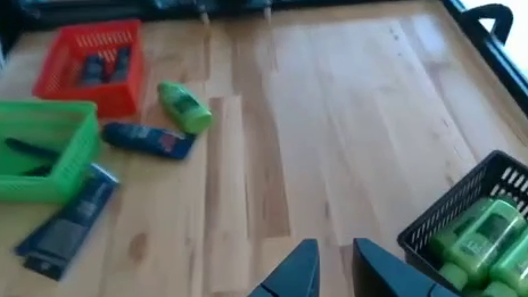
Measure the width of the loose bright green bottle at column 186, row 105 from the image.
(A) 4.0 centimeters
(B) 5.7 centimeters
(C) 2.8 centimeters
A

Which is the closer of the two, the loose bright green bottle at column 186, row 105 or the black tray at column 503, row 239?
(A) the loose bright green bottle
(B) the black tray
B

